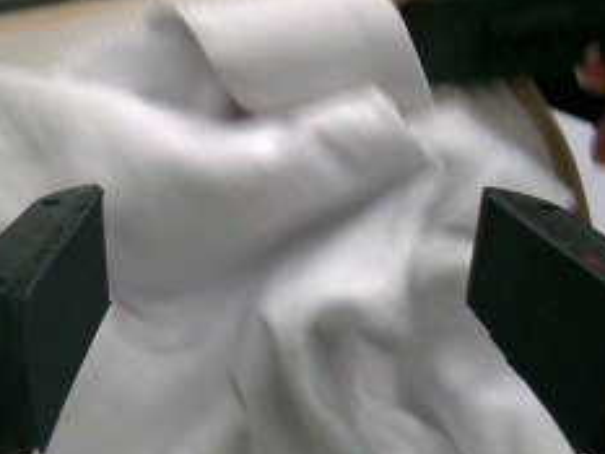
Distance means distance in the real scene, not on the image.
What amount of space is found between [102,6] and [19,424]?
0.505 m

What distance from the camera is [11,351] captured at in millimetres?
62

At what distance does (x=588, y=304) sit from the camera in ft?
0.246

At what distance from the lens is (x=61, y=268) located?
0.242 ft

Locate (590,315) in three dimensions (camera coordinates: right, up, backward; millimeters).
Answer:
(35, -11, -75)

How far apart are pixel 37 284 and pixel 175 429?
12.1cm

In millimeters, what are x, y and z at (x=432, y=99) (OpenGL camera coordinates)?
(28, 28, -128)

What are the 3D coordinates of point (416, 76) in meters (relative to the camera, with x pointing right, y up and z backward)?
(0.024, 0.032, -0.122)

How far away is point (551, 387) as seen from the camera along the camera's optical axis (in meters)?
0.082

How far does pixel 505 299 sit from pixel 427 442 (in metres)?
0.108

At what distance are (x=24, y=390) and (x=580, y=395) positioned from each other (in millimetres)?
68

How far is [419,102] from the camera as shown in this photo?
12.5cm

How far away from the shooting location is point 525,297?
0.291 ft

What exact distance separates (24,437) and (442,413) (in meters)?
0.151

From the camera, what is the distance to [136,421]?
17.3 centimetres

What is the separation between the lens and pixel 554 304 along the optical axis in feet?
0.268

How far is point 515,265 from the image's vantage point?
3.59 inches
